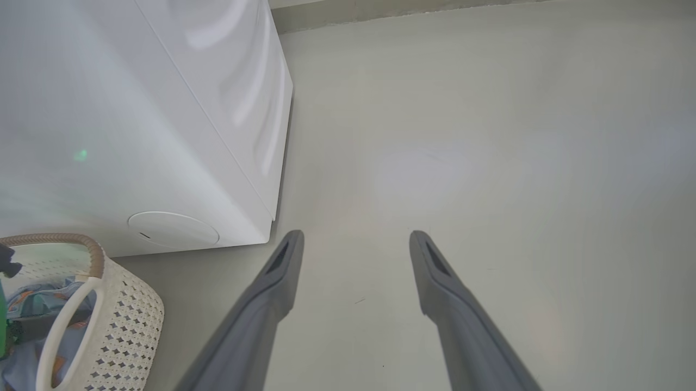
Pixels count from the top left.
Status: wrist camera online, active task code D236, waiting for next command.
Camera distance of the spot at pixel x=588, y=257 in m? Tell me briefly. Roughly 0.320 m from the viewpoint.
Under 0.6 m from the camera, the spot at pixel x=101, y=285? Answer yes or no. Yes
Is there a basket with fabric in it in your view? Yes, at the lower left.
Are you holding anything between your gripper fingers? No, nothing.
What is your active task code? My active task code is D236.
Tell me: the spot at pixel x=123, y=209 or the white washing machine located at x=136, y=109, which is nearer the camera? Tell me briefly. The white washing machine located at x=136, y=109 is closer.
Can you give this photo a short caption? Open gripper above a bare grey floor
